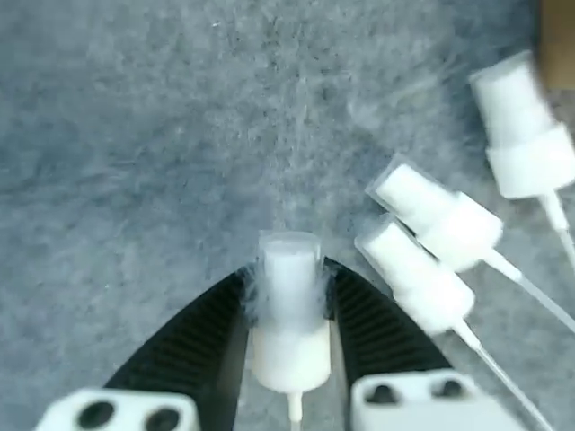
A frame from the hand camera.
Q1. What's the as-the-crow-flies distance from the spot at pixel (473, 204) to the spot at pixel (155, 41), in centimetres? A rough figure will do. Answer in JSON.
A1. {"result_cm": 12}

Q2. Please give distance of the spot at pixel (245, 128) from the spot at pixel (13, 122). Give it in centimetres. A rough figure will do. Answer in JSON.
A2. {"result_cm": 9}

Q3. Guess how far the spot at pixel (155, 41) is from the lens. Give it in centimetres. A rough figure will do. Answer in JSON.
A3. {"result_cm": 13}

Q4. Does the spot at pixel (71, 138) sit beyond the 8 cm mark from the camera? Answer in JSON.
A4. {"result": true}

